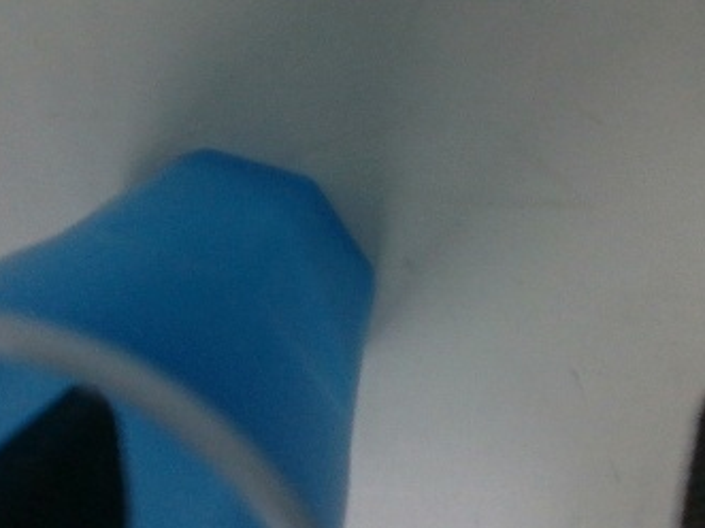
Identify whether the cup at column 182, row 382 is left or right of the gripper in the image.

left

